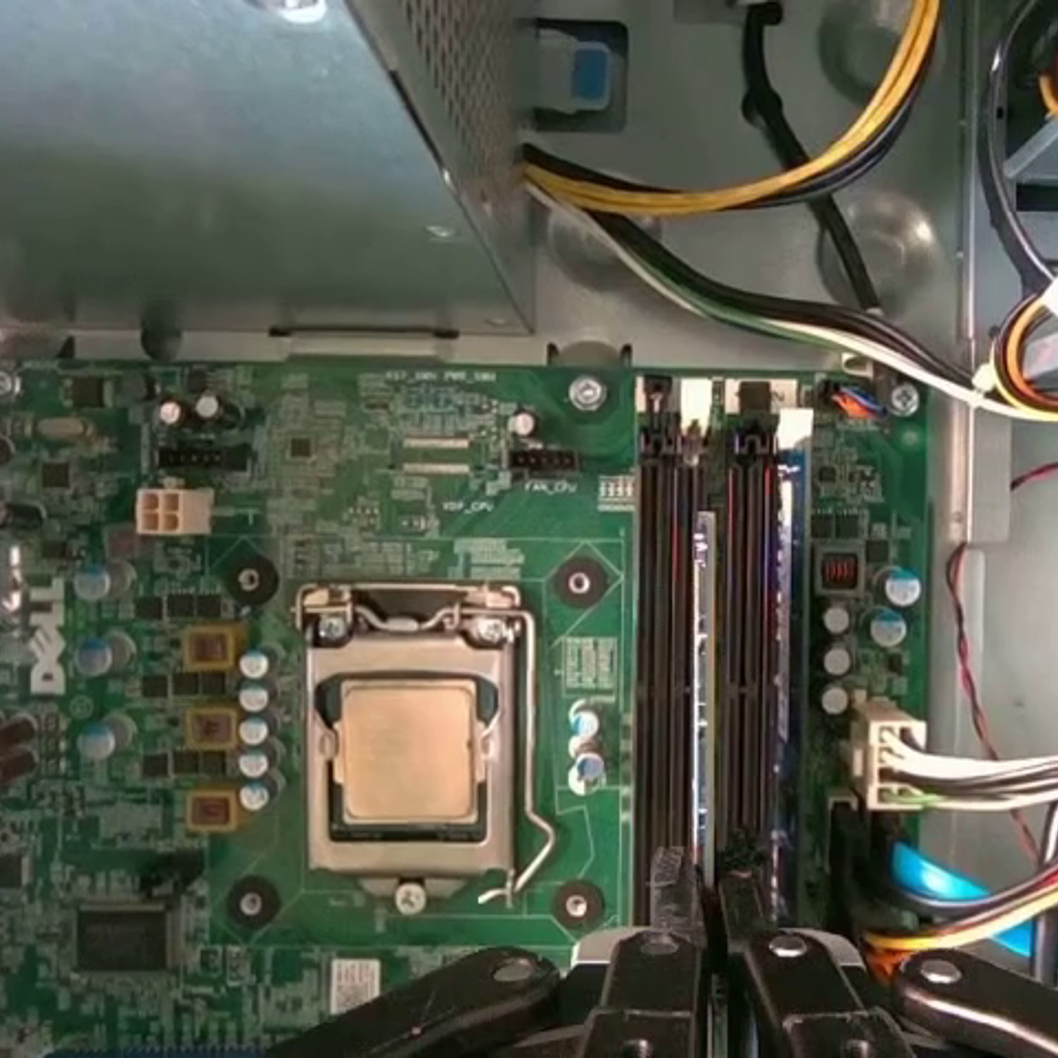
**Question:** Put a dot at the midpoint of the CPU socket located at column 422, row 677 and the white connector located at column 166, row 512: is the CPU socket to the dot's right or left?
**Answer:** right

**Question:** With 12 o'clock as straight ahead, which is closer to the direction of the white connector for a viewer in front of the camera looking back at it: 3 o'clock or 9 o'clock?
**Answer:** 3 o'clock

